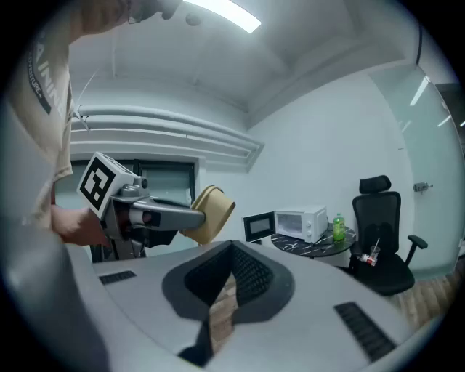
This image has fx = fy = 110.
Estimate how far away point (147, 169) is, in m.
1.442
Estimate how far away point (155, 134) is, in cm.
128.7
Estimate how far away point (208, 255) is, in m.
0.080
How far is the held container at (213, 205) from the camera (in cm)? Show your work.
Physical size ≈ 9.4 cm
Edges: (193, 239), (222, 191)
Apparent size = sqrt((222 - 193)^2 + (239 - 191)^2) = 56 px
Distance = focal length * physical size / apparent size = 110 * 9.4 / 56 = 18.5 cm
